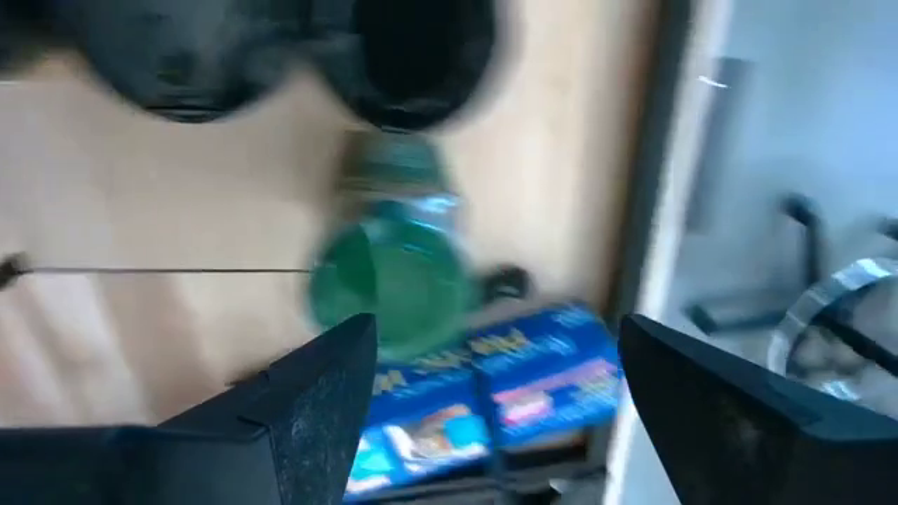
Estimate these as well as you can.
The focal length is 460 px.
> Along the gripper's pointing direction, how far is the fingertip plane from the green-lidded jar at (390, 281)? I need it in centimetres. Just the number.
0.9
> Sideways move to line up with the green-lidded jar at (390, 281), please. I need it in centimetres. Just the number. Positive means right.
-2.7
